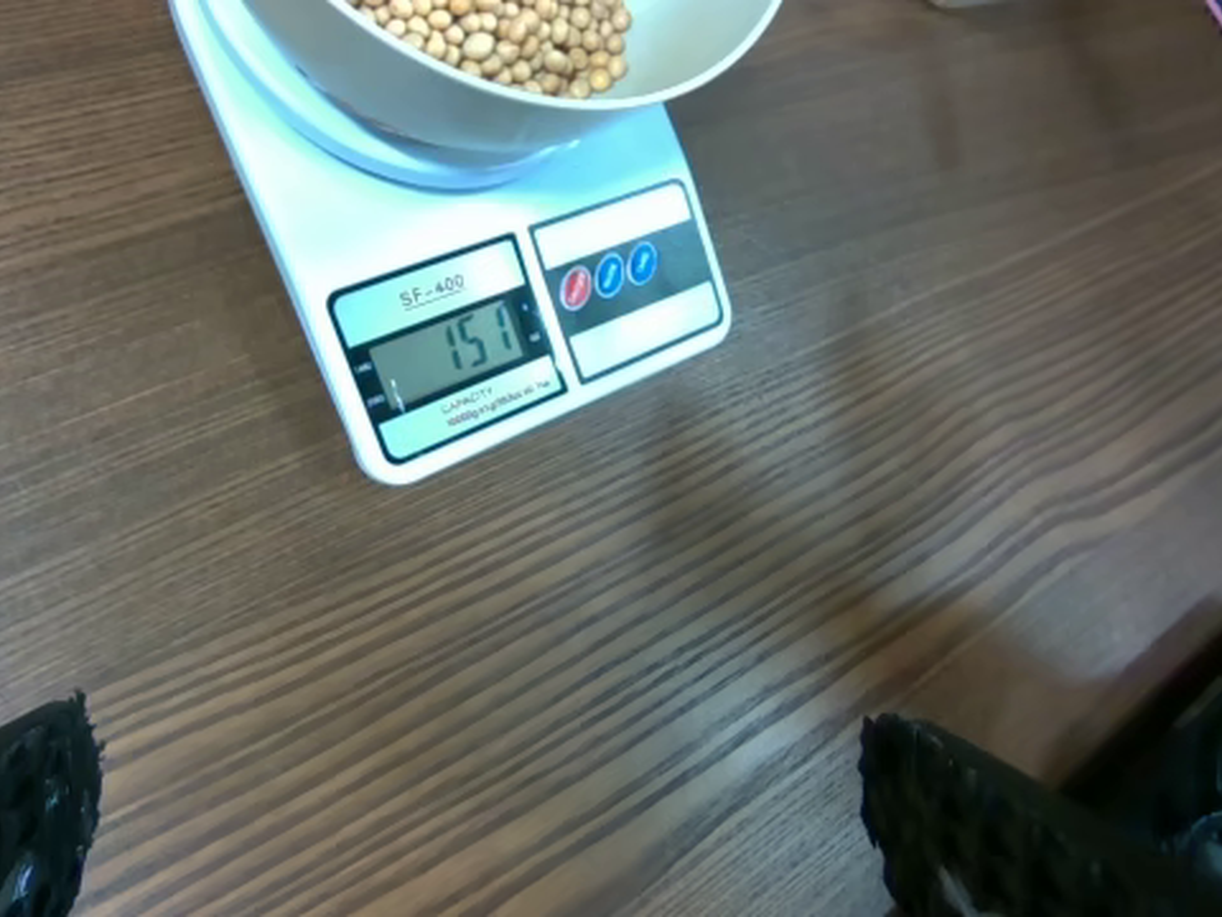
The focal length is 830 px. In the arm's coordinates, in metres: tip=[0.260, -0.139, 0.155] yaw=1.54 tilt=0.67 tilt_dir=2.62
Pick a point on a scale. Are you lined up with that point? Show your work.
Scale: at (525, 317)
Where the gripper would land if lowered vertically: (303, 635)
Gap right in the picture ≈ 0.066 m
Gap up in the picture ≈ 0.102 m
Picture right, in the arm's axes = (cos(yaw), sin(yaw)) = (cos(1.54), sin(1.54)) = (0.031, 1.000)
Picture up, in the arm's axes = (-sin(yaw), cos(yaw)) = (-1.000, 0.031)
Move = gap right × picture right + gap up × picture up = 0.066 × (0.031, 1.000) + 0.102 × (-1.000, 0.031) = (-0.100, 0.069) m
Goal = tip + move = (0.260, -0.139) + (-0.100, 0.069) = (0.160, -0.070) m
Length of the move = √((-0.100)² + 0.069²) = 0.121 m
Lined up (within 0.02 m)? 0.121 ≥ 0.02, so no
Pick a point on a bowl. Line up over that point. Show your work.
Bowl: at (451, 90)
Where the gripper would land if lowered vertically: (303, 635)
Gap right in the picture ≈ 0.016 m
Gap up in the picture ≈ 0.126 m
Picture right, in the arm's axes = (cos(yaw), sin(yaw)) = (cos(1.54), sin(1.54)) = (0.031, 1.000)
Picture up, in the arm's axes = (-sin(yaw), cos(yaw)) = (-1.000, 0.031)
Move = gap right × picture right + gap up × picture up = 0.016 × (0.031, 1.000) + 0.126 × (-1.000, 0.031) = (-0.126, 0.020) m
Goal = tip + move = (0.260, -0.139) + (-0.126, 0.020) = (0.134, -0.119) m
Length of the move = √((-0.126)² + 0.020²) = 0.128 m
Lined up before the move (within 0.02 m)? 0.128 ≥ 0.02, so no
